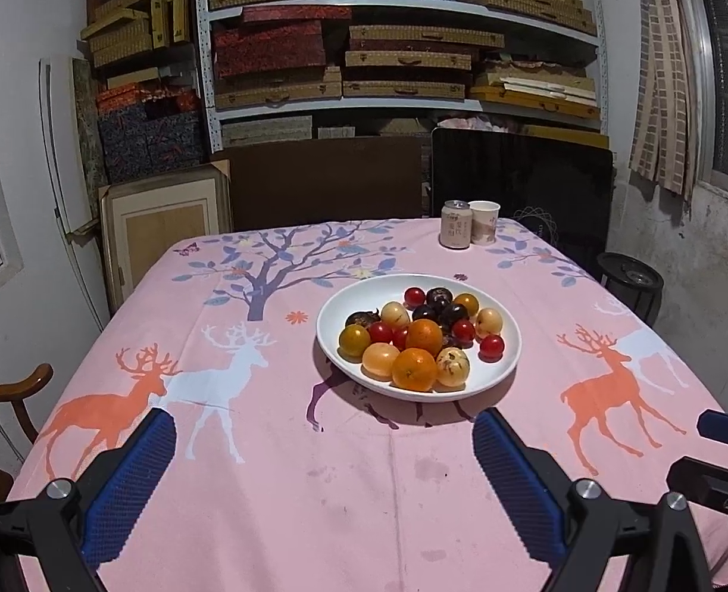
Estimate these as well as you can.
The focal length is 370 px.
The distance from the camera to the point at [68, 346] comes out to 118.7 centimetres.
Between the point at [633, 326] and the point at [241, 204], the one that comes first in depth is the point at [633, 326].
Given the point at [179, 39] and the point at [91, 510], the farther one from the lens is the point at [179, 39].
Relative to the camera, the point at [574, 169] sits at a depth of 148.5 centimetres.
